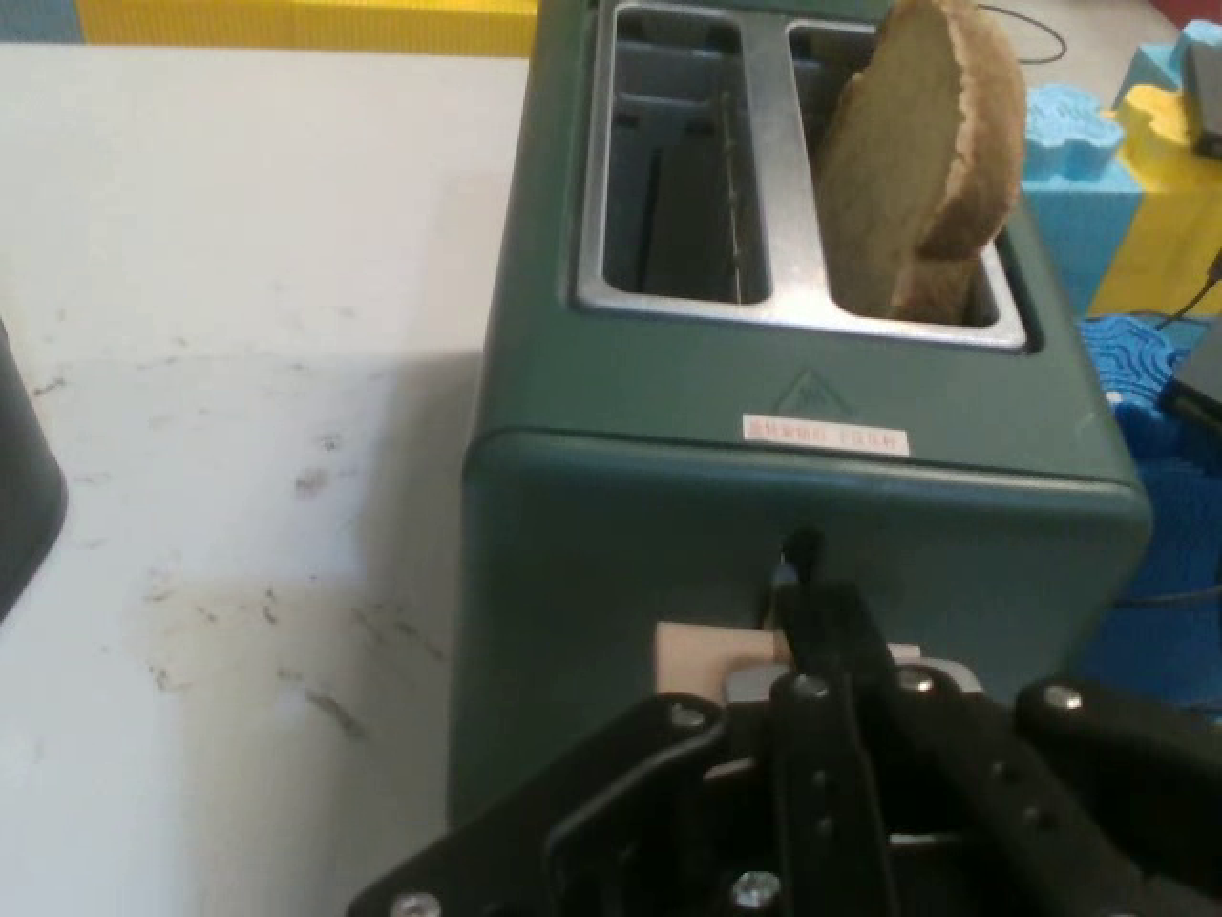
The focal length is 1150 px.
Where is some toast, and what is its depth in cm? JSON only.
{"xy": [928, 161], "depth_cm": 24.7}
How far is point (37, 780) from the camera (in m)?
0.307
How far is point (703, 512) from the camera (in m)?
0.201
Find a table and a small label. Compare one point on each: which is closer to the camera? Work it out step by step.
Table: at (251, 478), depth ≈ 39.0 cm
Small label: at (827, 434), depth ≈ 20.5 cm
Compare the depths: 20.5 < 39.0
Answer: small label
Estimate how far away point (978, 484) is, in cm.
20.2
